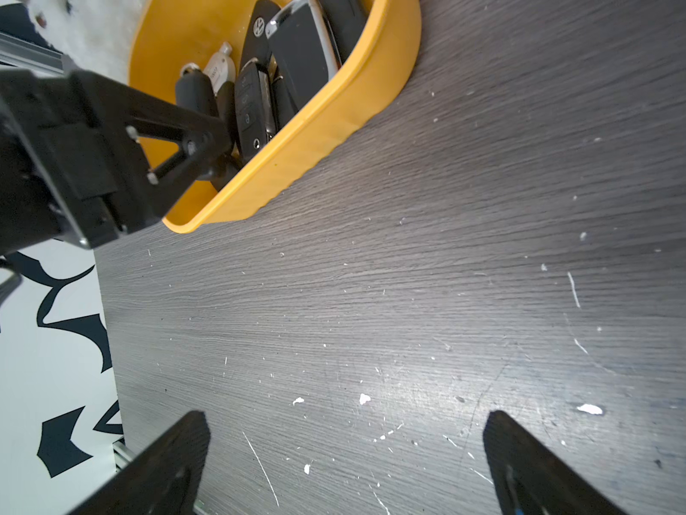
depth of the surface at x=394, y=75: 0.16 m
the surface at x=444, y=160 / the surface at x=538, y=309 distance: 0.09 m
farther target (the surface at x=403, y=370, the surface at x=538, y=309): the surface at x=403, y=370
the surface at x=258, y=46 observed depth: 0.22 m
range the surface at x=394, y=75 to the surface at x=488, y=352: 0.16 m
